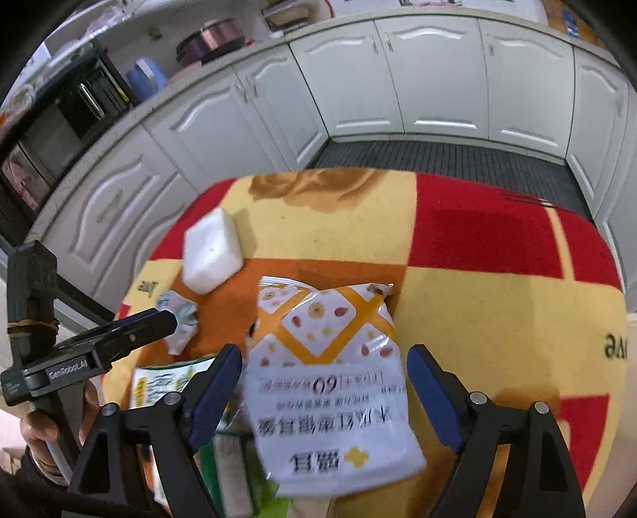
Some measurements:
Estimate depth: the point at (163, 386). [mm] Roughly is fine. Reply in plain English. Around 136 mm.
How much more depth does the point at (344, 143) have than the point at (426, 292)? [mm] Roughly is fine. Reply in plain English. The point at (344, 143) is 1140 mm farther back.
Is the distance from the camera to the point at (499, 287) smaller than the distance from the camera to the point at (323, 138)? yes
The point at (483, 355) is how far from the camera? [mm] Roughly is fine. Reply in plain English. I'd say 116 mm.
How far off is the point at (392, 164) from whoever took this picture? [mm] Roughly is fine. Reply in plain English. Somewhere near 1045 mm.
